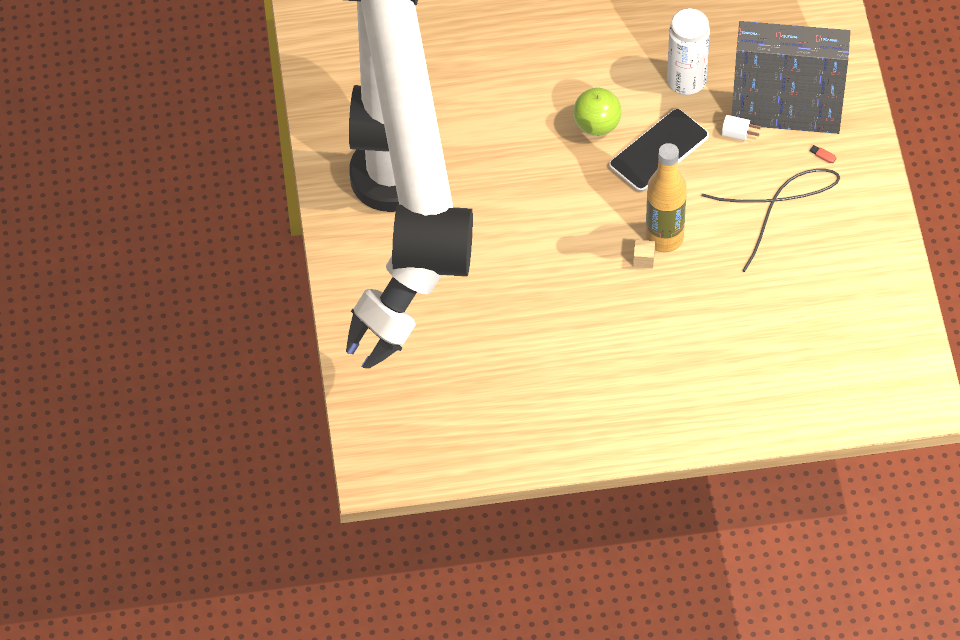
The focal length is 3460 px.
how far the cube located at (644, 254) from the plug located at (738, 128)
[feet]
0.9 ft or so.
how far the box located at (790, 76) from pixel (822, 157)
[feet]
0.5 ft or so.
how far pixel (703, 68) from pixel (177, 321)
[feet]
4.3 ft or so.
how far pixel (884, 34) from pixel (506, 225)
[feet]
4.9 ft or so.
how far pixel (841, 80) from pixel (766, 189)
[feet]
0.7 ft or so.
